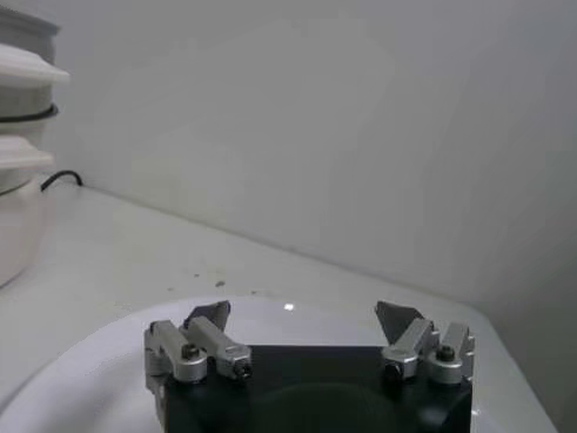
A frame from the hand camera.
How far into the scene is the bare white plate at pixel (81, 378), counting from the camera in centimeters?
24.4 cm.
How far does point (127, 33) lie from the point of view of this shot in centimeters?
54.6 cm.
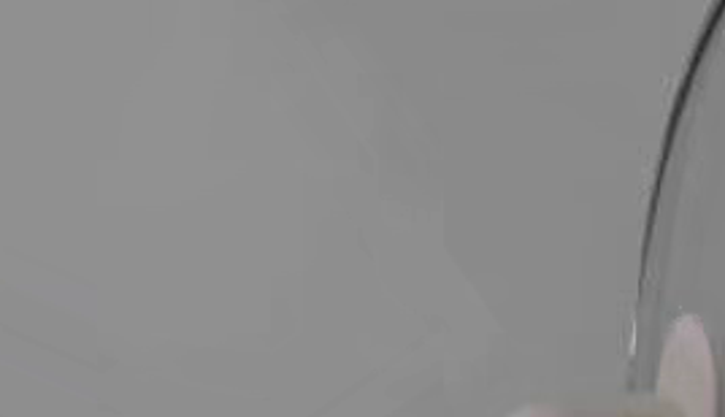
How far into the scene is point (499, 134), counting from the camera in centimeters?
62.9 cm.
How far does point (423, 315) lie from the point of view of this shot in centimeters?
66.2 cm.
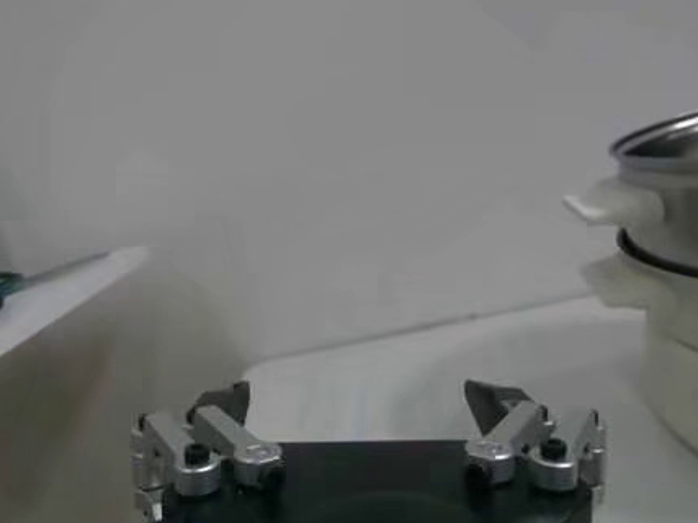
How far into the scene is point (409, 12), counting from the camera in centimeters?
63.7 cm.
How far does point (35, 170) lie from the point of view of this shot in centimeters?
71.3 cm.
